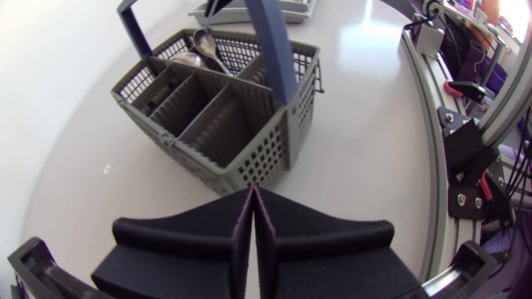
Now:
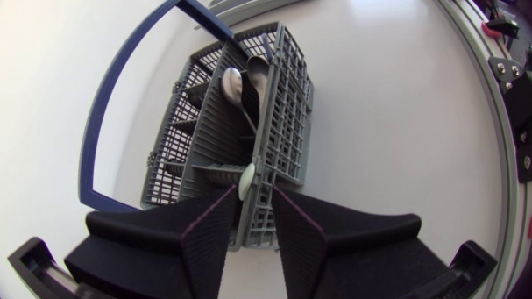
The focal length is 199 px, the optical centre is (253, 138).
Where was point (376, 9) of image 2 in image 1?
[349, 47]
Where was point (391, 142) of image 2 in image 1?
[318, 150]
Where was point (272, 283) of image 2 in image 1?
hidden
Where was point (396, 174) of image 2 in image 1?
[315, 178]
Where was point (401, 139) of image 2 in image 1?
[328, 150]
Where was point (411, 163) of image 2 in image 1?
[332, 172]
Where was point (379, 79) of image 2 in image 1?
[326, 99]
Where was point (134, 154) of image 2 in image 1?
[91, 106]
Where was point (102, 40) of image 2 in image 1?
out of view
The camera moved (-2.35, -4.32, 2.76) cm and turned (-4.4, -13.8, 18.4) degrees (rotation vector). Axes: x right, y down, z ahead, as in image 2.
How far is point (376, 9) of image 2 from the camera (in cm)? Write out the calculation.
In image 1: (349, 47)
Lens distortion: too large to triangulate
Depth ≈ 25.6 cm
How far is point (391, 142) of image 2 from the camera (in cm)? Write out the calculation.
In image 1: (318, 150)
Lens distortion: too large to triangulate
Depth ≈ 18.8 cm
